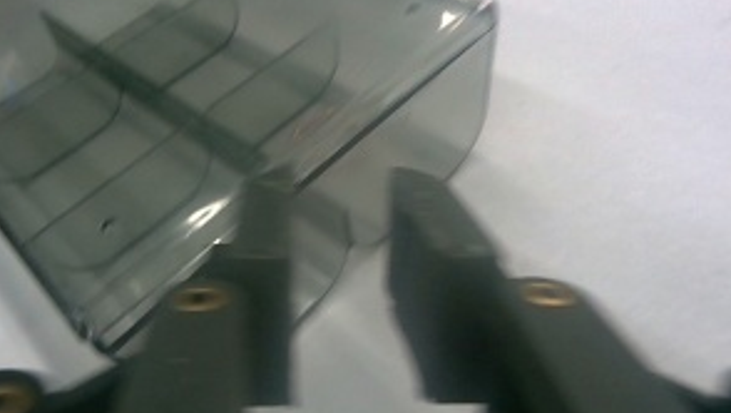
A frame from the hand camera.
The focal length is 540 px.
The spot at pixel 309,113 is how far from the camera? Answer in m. 0.193 metres
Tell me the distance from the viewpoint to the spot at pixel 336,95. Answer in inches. 7.8 inches
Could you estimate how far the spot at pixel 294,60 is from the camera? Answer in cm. 21.4 centimetres
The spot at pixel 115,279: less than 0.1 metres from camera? No
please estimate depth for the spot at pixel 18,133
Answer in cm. 20.2 centimetres
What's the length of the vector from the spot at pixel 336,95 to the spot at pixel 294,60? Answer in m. 0.030 metres
